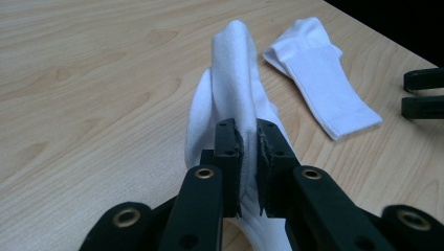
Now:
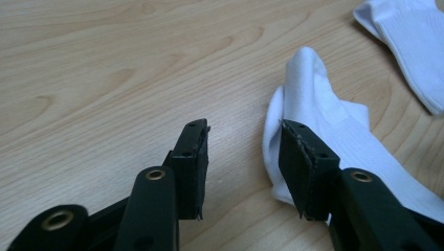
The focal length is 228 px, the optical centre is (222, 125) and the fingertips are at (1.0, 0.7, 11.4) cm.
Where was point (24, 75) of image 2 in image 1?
out of view
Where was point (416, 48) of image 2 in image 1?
[316, 81]
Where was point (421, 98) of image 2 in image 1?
[323, 126]
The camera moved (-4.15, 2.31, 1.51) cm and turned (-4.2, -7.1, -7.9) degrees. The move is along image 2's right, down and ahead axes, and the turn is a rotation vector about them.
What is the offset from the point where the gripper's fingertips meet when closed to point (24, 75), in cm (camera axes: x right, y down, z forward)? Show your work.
Same point in image 1: out of view, so can't triangulate
Depth by eye ~ 13.8 cm
Right of the camera = (x - centre x) * depth / focal length = (24 - 222) * 13.8 / 228 = -12.0 cm
Down from the camera = (y - centre y) * depth / focal length = (75 - 125) * 13.8 / 228 = -3.0 cm
From the fingertips = (right, down, depth) - fingertips = (-12.0, -3.0, 13.8) - (1.0, 0.7, 11.4) = (-13.0, -3.7, 2.4) cm
Between the fingers? no
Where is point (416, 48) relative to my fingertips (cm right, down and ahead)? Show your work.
Same point in image 1: (316, 81)
Lens distortion: small
Corrected for the turn = (316, 81) rotated by (4.2, 7.1, 7.9) degrees = (360, 77)
Disparity in x = 360 - 416 = -56 px
Pixels from centre = 360 - 222 = 138 px
Depth = (focal length * move right - pixels from centre * move ahead) / disparity = (228 * (-4.15) - 138 * 1.51) / (-56) = (-946.2 - 208.38) / (-56) = -1154.58 / (-56) = 20.6 cm
Right of the camera ~ 17.7 cm
Down from the camera ~ -7.0 cm
From the fingertips = (right, down, depth) - fingertips = (17.7, -7.0, 20.6) - (1.0, 0.7, 11.4) = (16.7, -7.7, 9.2) cm
Between the fingers? no
